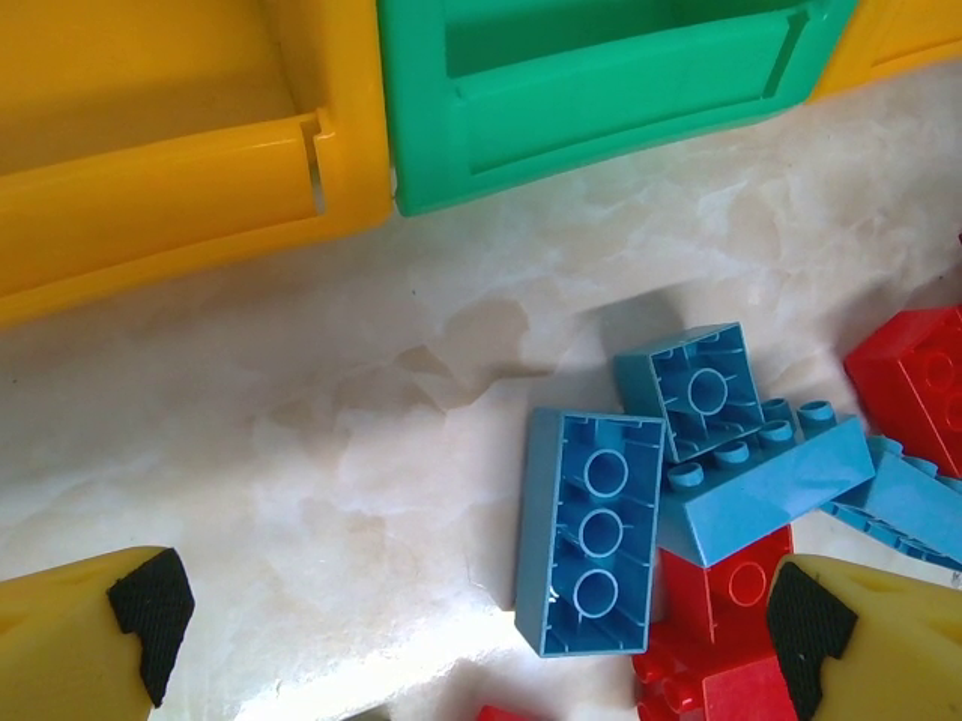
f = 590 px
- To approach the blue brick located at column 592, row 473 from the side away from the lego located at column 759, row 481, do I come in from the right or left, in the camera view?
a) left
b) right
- a) left
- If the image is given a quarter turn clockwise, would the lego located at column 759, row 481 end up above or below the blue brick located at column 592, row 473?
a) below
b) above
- a) below
